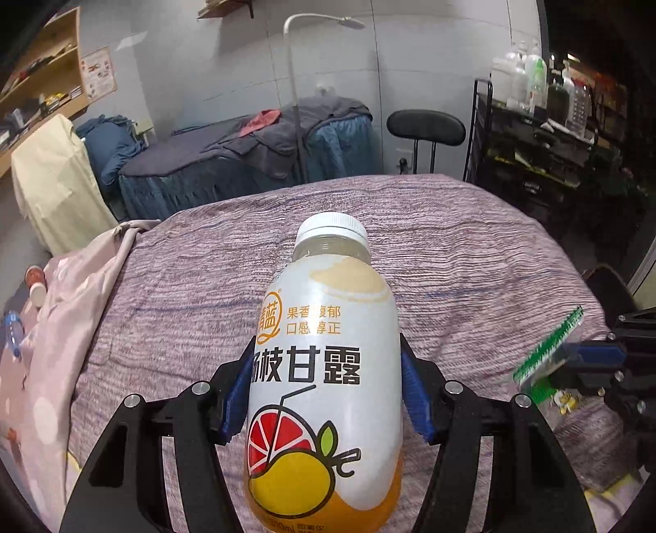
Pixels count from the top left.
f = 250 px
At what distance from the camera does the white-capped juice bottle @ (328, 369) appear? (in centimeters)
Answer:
The depth is 7.4 centimeters.
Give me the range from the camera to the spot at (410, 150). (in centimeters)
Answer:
105.5 centimeters, roughly.
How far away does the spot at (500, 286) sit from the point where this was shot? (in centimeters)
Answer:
The spot at (500, 286) sits about 20.3 centimeters away.
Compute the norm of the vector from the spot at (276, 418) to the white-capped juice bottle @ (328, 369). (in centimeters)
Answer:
roughly 2.3 centimeters
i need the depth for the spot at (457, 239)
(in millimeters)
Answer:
The camera is 240 millimeters from the spot at (457, 239).
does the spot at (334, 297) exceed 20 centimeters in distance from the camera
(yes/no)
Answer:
no
